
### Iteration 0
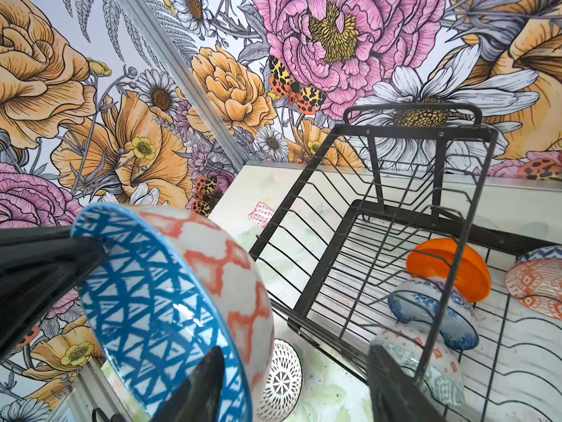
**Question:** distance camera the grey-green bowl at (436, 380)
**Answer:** 11.0 inches

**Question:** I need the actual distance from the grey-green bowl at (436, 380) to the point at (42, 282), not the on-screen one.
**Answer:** 15.3 inches

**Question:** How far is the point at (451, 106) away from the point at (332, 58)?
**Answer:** 9.5 inches


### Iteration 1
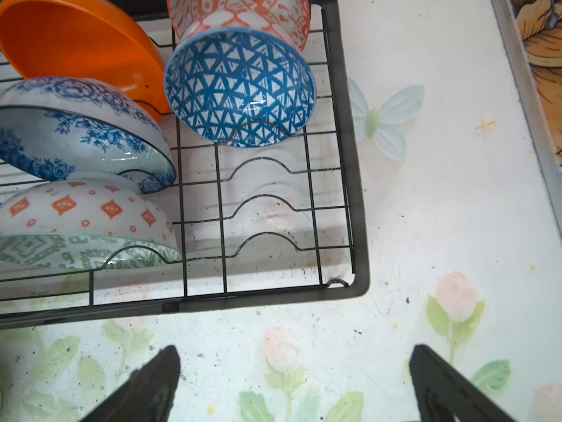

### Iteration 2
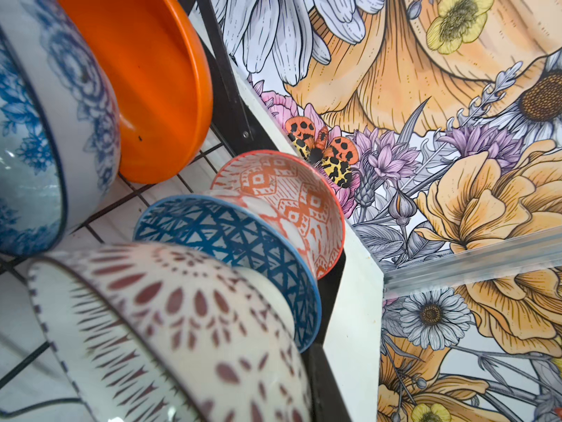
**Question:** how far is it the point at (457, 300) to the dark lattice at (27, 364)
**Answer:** 20.8 inches

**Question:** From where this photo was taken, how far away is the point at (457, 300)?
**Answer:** 15.7 inches

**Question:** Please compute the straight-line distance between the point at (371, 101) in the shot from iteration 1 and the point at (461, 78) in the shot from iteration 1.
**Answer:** 4.1 inches


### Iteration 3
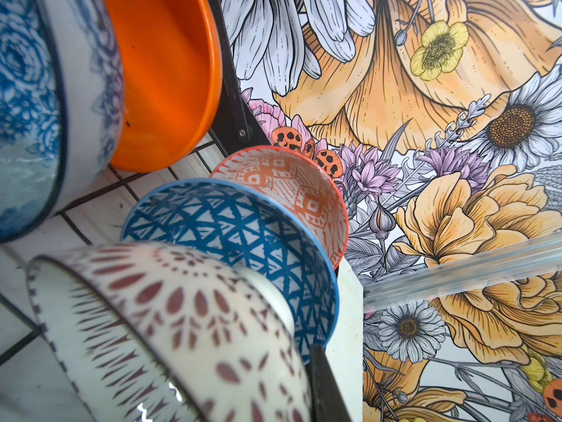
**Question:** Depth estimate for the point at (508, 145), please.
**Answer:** 12.7 inches

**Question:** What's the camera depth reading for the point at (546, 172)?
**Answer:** 12.8 inches

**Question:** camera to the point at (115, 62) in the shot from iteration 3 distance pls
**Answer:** 3.3 inches

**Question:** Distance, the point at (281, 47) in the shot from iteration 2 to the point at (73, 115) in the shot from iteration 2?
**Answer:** 13.5 inches

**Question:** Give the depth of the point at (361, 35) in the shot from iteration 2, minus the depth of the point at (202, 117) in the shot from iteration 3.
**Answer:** 7.1 inches

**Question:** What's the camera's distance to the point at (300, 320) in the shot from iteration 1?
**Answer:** 9.2 inches

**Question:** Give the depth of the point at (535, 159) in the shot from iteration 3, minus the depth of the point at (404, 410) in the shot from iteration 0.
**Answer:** 10.3 inches

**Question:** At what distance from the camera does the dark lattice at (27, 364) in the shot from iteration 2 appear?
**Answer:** 4.8 inches

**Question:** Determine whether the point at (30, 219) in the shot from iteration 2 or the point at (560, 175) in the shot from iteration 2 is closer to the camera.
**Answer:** the point at (30, 219) in the shot from iteration 2

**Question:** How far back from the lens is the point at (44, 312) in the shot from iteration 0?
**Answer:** 4.6 inches

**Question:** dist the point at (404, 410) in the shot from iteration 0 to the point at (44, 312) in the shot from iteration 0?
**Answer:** 6.2 inches

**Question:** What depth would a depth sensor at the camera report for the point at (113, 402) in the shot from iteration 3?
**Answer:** 4.3 inches

